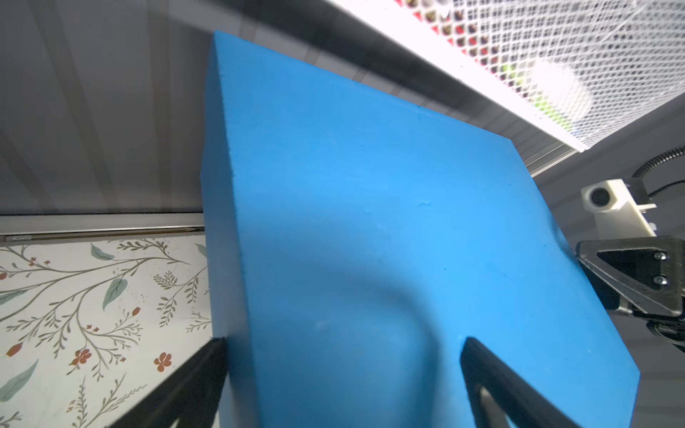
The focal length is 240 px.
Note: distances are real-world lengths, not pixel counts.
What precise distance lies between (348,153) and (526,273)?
14.9cm

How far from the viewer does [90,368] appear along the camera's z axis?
242mm

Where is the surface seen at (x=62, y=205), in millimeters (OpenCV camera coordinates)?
(-332, -9, 284)

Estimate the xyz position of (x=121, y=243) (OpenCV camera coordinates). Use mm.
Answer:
(-273, 34, 295)

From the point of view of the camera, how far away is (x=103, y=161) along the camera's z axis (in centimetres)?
24.8

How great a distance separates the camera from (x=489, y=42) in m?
0.11

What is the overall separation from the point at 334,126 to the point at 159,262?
0.31m

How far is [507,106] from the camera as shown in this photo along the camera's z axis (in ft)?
0.46

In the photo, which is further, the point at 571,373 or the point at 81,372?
the point at 81,372

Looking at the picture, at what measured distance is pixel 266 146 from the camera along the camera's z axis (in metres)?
0.10

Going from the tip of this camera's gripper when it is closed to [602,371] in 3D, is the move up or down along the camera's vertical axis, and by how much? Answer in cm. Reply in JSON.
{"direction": "down", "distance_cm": 5.0}

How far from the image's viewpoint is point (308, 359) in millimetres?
79

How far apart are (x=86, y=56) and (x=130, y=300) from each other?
237mm

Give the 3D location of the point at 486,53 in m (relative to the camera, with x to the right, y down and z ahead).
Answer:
(0.067, -0.070, 0.111)

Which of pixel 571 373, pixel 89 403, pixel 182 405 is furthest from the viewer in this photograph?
pixel 89 403

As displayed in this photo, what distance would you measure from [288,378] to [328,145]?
9.2cm

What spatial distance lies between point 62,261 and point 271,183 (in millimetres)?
331

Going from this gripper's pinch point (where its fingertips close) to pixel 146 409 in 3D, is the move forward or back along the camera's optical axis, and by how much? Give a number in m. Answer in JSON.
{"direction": "back", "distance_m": 0.034}

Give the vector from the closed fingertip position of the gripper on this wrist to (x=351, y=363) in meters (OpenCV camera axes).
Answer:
(0.003, 0.000, -0.010)

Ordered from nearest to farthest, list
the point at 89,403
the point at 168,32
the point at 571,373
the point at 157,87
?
the point at 571,373 → the point at 168,32 → the point at 157,87 → the point at 89,403

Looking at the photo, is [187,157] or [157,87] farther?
[187,157]

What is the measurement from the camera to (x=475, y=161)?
209mm

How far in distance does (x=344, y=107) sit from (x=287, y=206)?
7.3 cm

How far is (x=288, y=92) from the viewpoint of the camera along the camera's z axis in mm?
120

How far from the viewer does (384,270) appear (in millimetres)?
108

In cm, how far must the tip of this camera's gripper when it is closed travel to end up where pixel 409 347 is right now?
2.8
